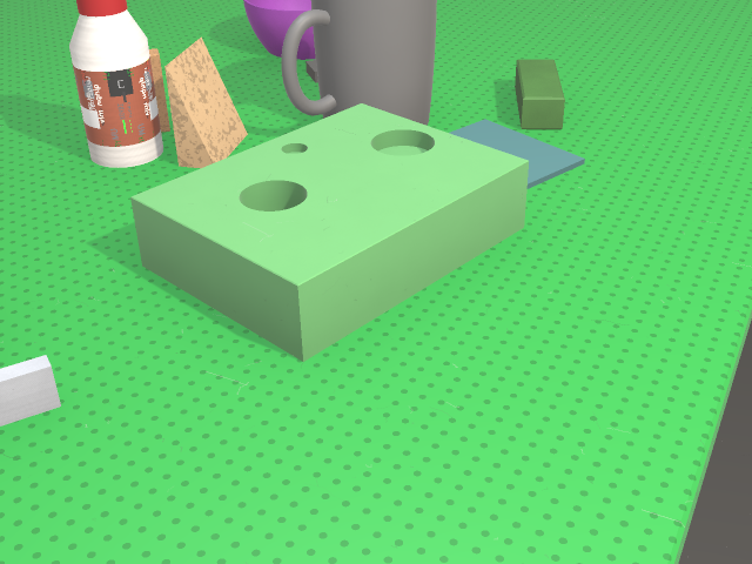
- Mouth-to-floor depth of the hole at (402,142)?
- ~10 millimeters
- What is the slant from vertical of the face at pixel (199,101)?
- ~21°
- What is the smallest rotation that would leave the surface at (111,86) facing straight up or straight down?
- ~90°
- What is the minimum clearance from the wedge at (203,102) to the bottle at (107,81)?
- ~19 millimeters
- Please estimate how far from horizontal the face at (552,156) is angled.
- ~0°
